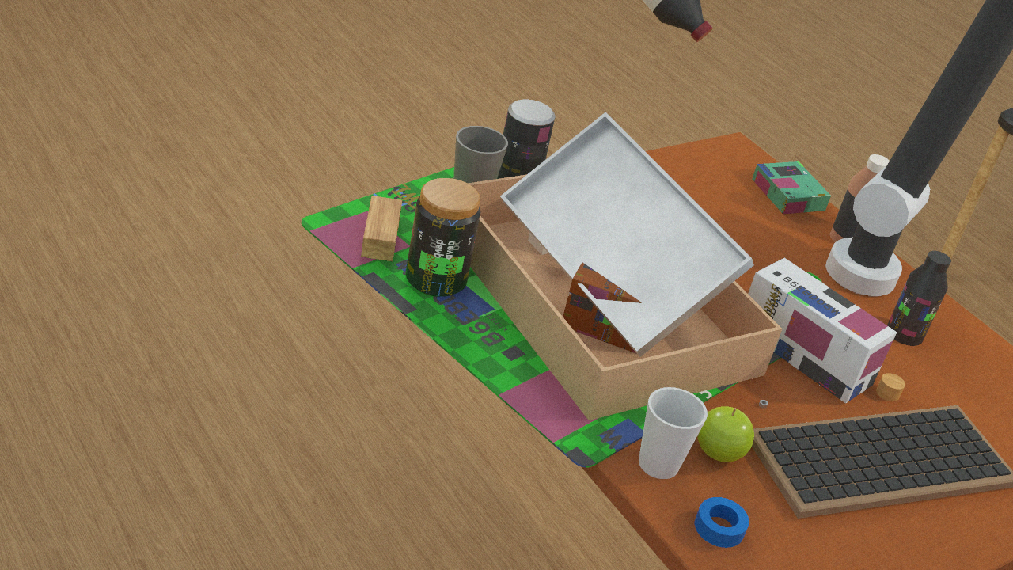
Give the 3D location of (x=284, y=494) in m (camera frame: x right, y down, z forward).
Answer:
(-0.389, 0.367, 2.271)

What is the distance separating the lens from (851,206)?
6.051ft

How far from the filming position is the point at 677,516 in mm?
1387

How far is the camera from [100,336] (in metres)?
2.514

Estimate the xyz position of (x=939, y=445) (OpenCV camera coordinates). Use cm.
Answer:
(51.2, 19.0, 153.4)

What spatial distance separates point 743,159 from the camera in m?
2.035

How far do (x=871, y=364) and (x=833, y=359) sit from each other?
4.6cm

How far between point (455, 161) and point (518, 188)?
128 mm

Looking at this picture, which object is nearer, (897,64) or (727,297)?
(727,297)

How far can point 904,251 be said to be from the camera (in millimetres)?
3278

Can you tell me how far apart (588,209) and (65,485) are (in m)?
1.120

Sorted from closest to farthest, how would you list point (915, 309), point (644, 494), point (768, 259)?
point (644, 494) < point (915, 309) < point (768, 259)

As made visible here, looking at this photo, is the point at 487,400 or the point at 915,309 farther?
the point at 487,400

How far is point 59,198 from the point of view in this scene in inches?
111.97

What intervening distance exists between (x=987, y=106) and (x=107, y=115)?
2640 millimetres

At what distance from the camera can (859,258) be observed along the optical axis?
1781 mm

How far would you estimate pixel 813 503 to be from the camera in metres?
1.420
